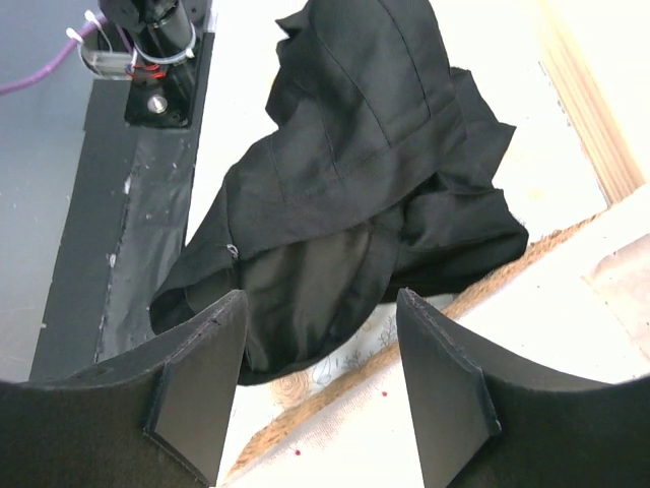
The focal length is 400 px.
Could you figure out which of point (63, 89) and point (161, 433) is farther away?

Point (63, 89) is the more distant one.

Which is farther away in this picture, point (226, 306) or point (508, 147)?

It's point (508, 147).

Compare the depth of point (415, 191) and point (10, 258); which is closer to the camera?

Point (415, 191) is closer to the camera.

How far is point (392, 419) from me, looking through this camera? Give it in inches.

Somewhere near 7.2in.

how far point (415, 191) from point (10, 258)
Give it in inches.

About 15.3in apart.

